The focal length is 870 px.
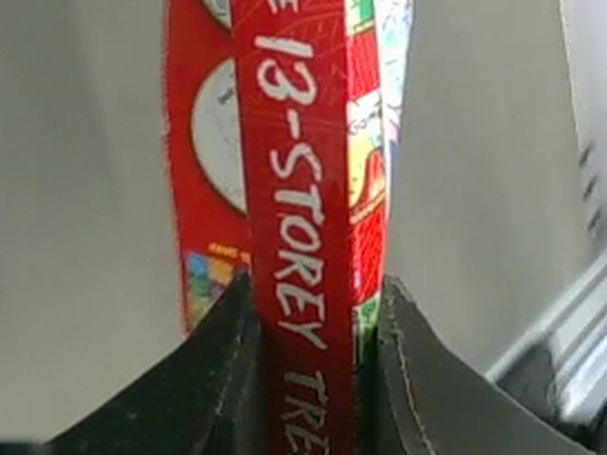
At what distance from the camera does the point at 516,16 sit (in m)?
0.60

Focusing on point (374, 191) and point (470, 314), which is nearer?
point (374, 191)

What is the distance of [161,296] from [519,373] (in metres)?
0.33

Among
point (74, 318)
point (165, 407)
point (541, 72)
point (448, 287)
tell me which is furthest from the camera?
point (541, 72)

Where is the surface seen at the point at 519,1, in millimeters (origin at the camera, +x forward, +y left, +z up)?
(606, -153, 161)

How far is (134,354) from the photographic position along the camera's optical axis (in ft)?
1.15

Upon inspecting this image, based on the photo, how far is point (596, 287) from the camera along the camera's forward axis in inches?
28.37

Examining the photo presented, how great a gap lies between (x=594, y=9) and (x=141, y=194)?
0.52 m

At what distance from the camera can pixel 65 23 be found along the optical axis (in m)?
0.32

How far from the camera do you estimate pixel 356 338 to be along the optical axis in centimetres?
11.6

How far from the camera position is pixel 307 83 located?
4.02 inches

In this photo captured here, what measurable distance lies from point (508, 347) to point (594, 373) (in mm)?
158

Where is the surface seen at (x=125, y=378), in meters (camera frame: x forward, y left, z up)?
(0.347, 0.070, -0.059)

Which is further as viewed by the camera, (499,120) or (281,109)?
(499,120)

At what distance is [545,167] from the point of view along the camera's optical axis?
25.29 inches

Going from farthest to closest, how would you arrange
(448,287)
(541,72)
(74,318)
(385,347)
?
(541,72) → (448,287) → (74,318) → (385,347)

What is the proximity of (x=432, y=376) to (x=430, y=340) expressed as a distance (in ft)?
0.04

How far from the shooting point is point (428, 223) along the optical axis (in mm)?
517

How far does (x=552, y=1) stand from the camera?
650 millimetres

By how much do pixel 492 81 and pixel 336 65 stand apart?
500mm

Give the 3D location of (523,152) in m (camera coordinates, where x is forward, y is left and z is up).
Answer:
(0.615, -0.157, 0.054)

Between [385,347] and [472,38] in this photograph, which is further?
[472,38]
